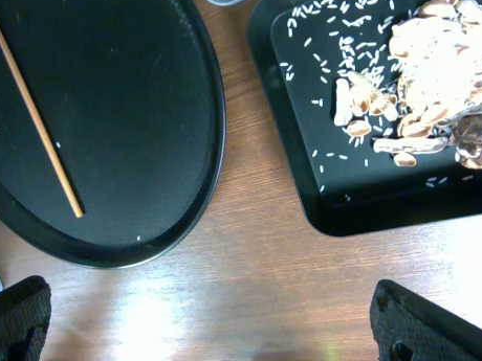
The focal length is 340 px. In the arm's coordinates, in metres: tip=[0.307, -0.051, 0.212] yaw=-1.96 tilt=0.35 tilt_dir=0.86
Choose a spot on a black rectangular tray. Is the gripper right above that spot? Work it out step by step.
Black rectangular tray: pixel (377, 197)
Where the gripper would land: (290, 143)
Error right in the image: about 0.073 m
Error up in the image: about -0.046 m
Image right, in the arm's axes = (cos(yaw), sin(yaw)) = (cos(-1.96), sin(-1.96)) = (-0.379, -0.925)
Image up, in the arm's axes = (-sin(yaw), cos(yaw)) = (0.925, -0.379)
Move = error right * image right + error up * image up = 0.073 * (-0.379, -0.925) + (-0.046) * (0.925, -0.379) = (-0.070, -0.050) m
Goal = tip + move = (0.307, -0.051) + (-0.070, -0.050) = (0.237, -0.101) m
Distance to move = sqrt((-0.070)^2 + (-0.050)^2) = 0.086 m
Lined up (within 0.02 m)? 0.086 >= 0.02, so no
